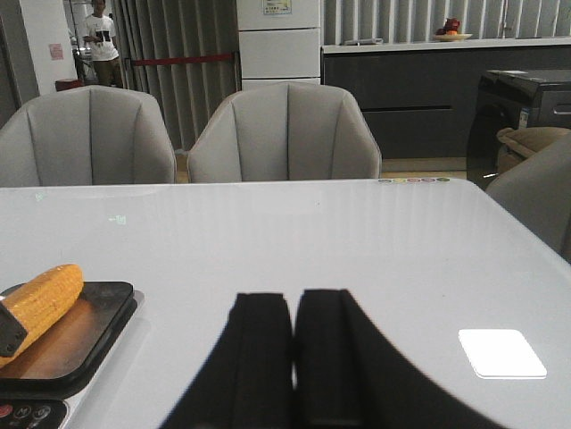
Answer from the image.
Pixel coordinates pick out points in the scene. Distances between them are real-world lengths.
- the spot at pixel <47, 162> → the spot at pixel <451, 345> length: 1.094 m
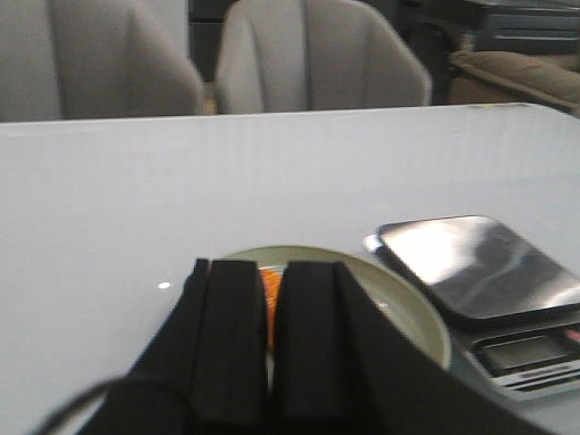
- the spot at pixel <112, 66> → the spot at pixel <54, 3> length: 0.156 m
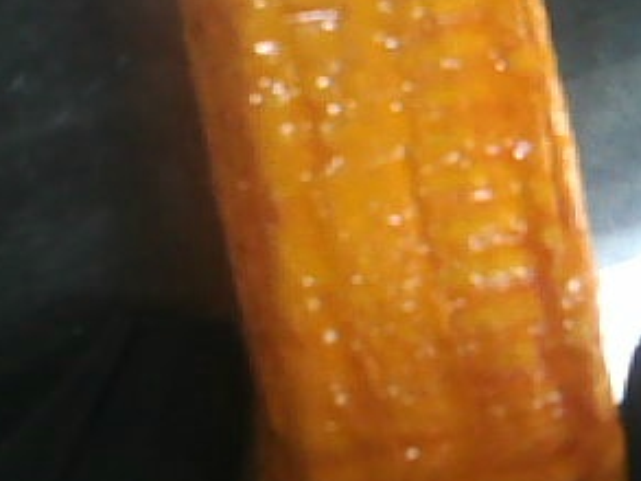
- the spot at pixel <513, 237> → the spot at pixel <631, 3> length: 0.068 m
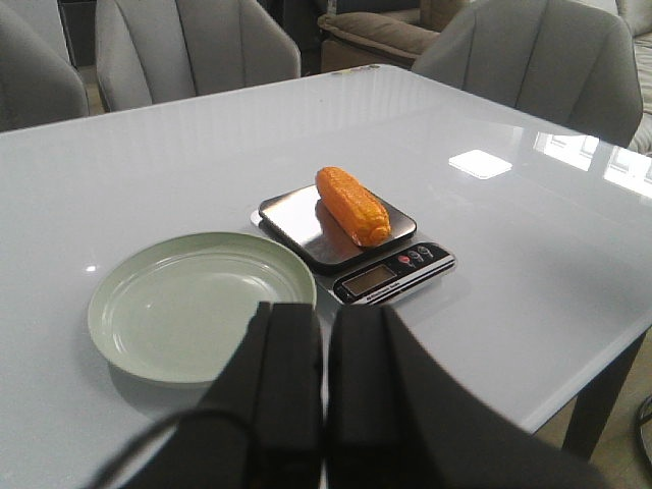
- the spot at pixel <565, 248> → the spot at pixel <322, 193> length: 0.294 m
